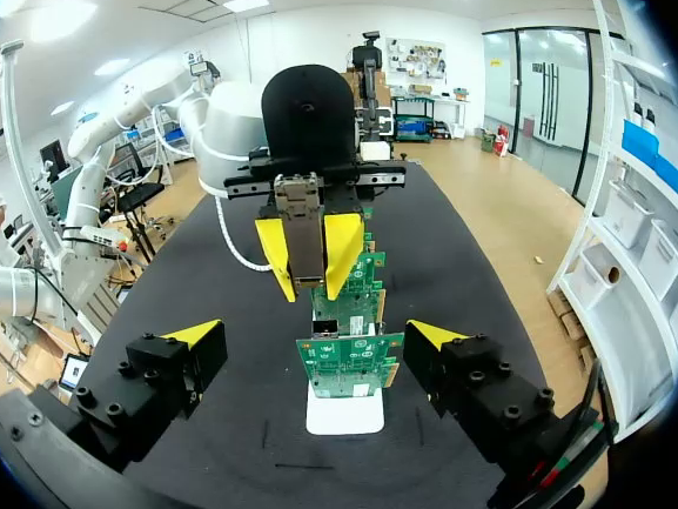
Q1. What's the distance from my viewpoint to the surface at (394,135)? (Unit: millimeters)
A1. Looks like 3309 mm.

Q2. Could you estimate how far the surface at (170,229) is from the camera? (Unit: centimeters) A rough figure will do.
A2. I'd say 199 cm.

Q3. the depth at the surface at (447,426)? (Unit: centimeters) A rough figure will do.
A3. Maybe 20 cm.

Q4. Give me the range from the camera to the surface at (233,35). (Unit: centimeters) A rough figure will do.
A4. Maybe 244 cm.

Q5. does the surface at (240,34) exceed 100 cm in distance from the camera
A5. yep

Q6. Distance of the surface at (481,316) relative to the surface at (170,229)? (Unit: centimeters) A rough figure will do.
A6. Around 249 cm.

